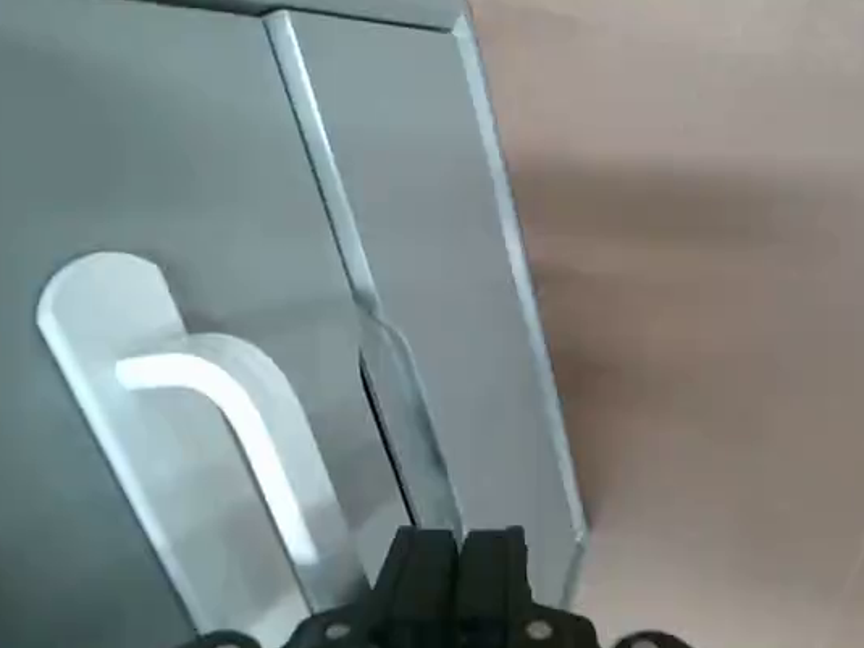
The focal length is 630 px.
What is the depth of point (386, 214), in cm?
23.5
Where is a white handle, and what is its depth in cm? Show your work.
Location: (125, 349)
Edges: (119, 482), (292, 391)
Apparent size = sqrt((292 - 119)^2 + (482 - 391)^2) = 195 px
Physical size: about 3.9 cm
Depth = focal length * physical size / apparent size = 630 * 3.9 / 195 = 12.6 cm
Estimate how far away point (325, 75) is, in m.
0.206
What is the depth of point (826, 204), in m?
0.309
